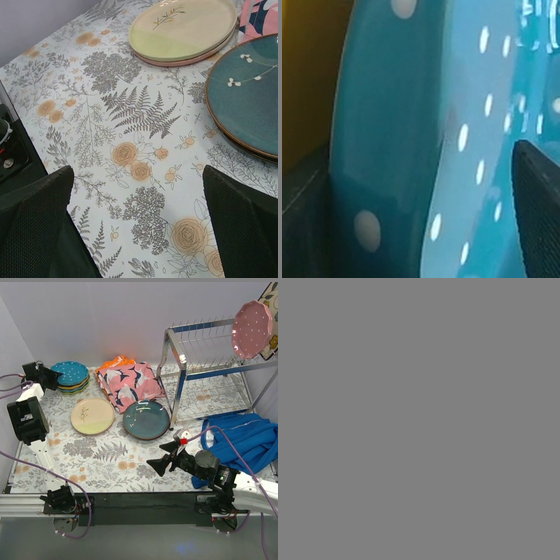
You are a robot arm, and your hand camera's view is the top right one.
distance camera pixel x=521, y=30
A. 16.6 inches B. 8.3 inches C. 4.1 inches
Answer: B.
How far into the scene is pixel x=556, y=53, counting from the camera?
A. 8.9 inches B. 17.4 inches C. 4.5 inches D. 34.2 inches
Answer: A.
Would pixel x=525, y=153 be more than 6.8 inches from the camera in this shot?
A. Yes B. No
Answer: B.
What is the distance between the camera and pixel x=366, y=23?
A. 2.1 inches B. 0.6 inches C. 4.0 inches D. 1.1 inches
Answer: C.
